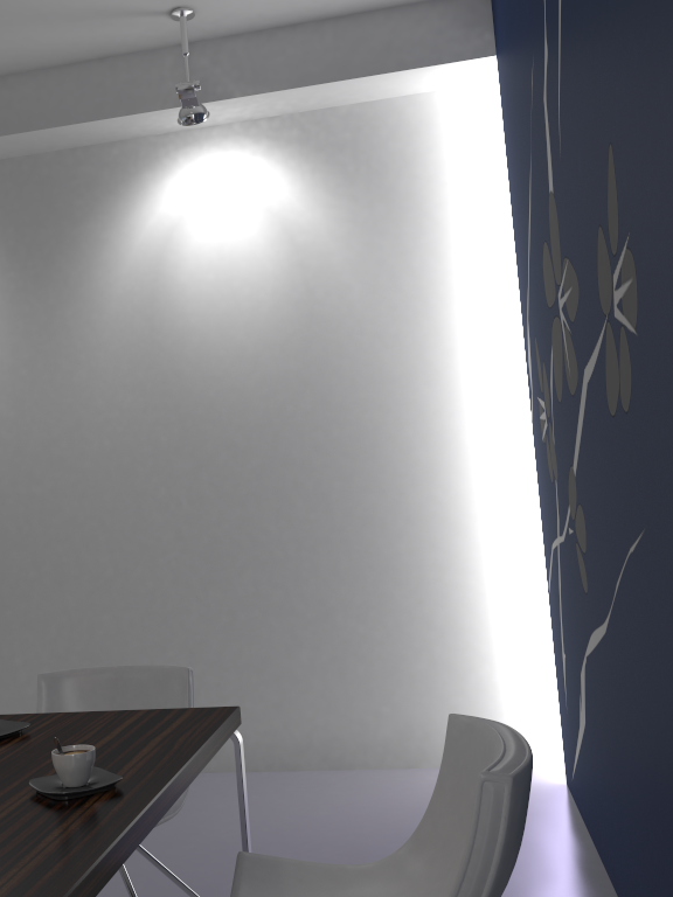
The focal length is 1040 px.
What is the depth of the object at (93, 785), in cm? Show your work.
Edges: (36, 791), (121, 776)
Real size ≈ 15.9 cm
Apparent size = √((121 − 36)² + (791 − 776)²) = 86 px
Depth = focal length × real size ÷ apparent size = 1040 × 15.9 ÷ 86 = 192.3 cm
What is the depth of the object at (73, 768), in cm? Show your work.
Edges: (52, 762), (94, 762)
Real size ≈ 7.9 cm
Apparent size = 94 − 52 = 42 px
Depth = focal length × real size ÷ apparent size = 1040 × 7.9 ÷ 42 = 195.6 cm
